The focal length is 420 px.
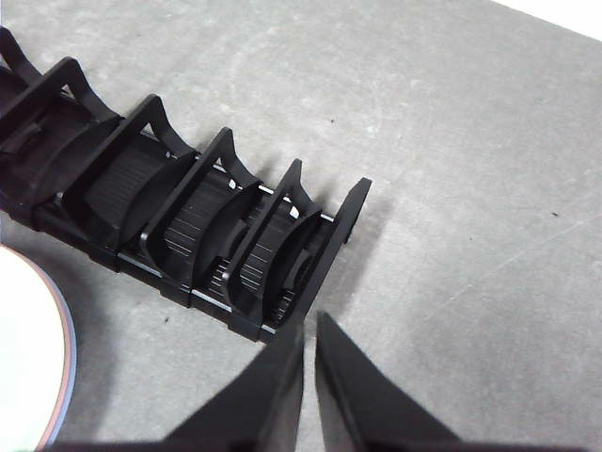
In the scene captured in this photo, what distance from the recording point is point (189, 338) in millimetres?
305

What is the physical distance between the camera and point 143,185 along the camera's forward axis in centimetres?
32.7

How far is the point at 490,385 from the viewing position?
0.31m

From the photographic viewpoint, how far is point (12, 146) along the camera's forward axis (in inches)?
12.83

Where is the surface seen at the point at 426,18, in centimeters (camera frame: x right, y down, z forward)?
(14.2, -24.8, 51.3)

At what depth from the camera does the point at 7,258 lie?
28.2 centimetres

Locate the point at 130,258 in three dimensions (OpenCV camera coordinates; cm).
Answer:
(-12.9, 2.4, 30.7)

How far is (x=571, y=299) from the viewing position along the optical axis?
0.35 meters

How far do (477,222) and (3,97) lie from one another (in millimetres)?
413

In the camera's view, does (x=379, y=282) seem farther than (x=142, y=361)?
Yes

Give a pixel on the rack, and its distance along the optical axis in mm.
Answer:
(189, 216), 336 mm

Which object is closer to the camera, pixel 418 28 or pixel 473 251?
pixel 473 251

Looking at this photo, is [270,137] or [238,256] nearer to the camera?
[238,256]

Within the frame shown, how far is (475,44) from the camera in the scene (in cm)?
49.9

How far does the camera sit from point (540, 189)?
1.324ft

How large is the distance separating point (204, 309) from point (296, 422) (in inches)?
8.56

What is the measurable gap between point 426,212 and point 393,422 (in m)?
0.33

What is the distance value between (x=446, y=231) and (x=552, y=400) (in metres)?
0.15
